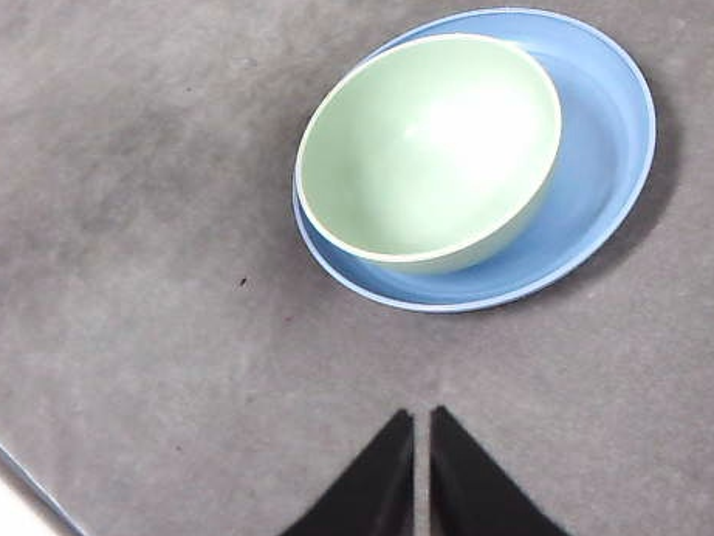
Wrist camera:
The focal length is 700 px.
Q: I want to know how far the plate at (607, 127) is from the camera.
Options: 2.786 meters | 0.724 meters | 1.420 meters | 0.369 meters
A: 0.369 meters
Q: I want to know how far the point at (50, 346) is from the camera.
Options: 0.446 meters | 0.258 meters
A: 0.446 meters
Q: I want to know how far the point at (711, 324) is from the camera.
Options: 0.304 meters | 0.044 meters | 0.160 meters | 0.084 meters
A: 0.304 meters
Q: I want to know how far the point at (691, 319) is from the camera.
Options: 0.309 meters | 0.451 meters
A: 0.309 meters
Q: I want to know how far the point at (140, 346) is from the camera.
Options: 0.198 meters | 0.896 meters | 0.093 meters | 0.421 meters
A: 0.421 meters
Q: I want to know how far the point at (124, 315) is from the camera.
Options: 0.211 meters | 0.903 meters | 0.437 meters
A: 0.437 meters
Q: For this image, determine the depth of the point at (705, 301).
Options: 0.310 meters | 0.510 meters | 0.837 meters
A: 0.310 meters
